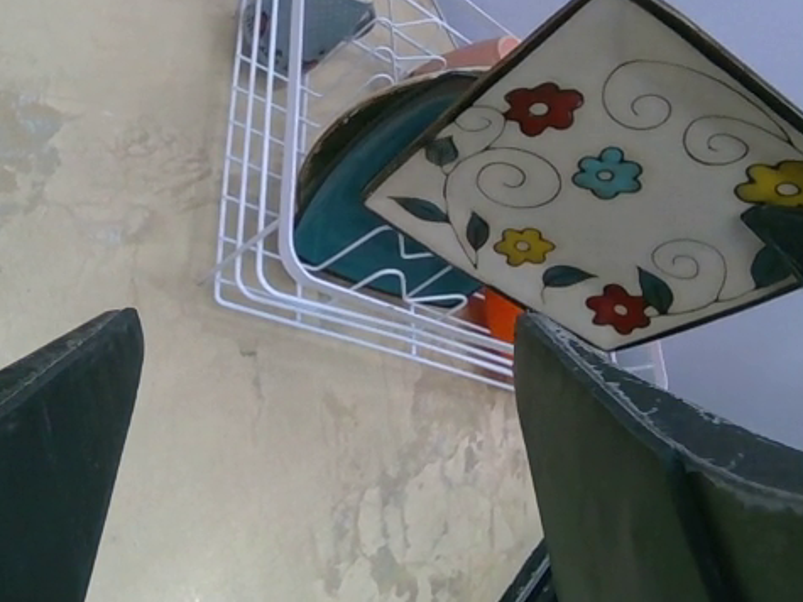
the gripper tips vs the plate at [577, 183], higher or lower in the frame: Lower.
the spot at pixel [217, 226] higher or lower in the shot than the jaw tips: Higher.
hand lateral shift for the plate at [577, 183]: Right: 12.1 centimetres.
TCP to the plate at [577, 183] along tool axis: 18.3 centimetres.
